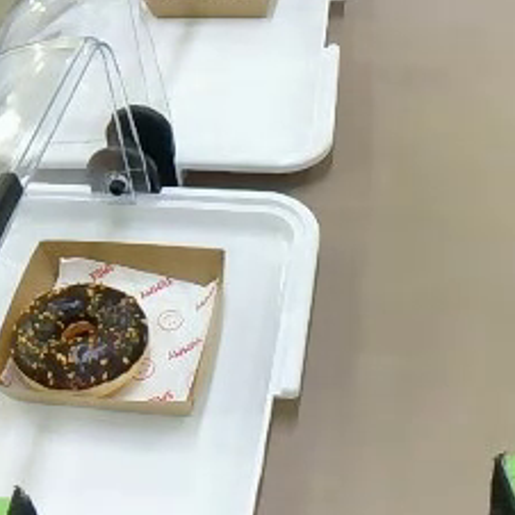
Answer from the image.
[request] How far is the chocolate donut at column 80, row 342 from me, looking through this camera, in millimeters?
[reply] 545 millimeters
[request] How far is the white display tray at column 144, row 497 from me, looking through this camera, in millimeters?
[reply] 480 millimeters
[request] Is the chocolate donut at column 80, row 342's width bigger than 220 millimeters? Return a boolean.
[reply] false
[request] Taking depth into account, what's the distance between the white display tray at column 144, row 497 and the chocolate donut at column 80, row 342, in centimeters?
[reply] 11.8 centimeters
